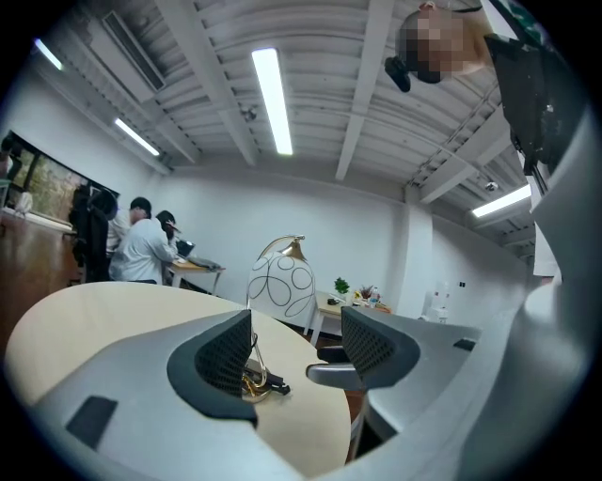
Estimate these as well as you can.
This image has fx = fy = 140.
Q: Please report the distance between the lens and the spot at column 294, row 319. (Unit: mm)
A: That's 2143 mm.
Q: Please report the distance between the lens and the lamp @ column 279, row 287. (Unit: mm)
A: That's 217 mm.
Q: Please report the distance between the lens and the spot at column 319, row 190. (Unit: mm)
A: That's 2495 mm.
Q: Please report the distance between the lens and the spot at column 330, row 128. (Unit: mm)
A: That's 1695 mm.
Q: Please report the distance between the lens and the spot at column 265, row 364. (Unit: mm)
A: That's 388 mm.
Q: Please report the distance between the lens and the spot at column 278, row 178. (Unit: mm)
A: That's 2590 mm.
